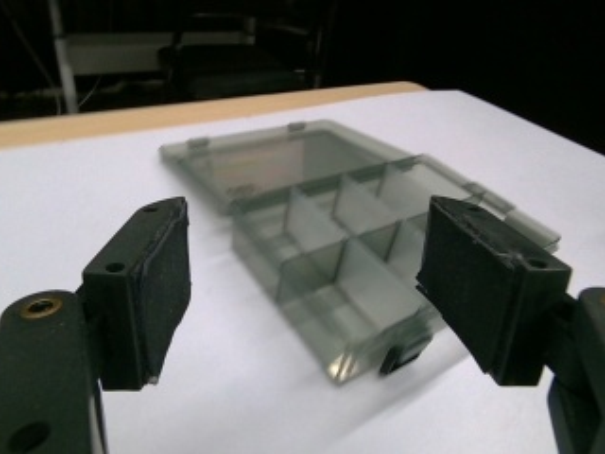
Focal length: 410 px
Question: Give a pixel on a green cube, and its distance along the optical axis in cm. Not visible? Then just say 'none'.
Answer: none

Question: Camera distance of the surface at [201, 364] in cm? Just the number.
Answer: 21.1

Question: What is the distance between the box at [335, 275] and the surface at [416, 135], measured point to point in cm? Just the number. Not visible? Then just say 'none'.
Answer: 30.1

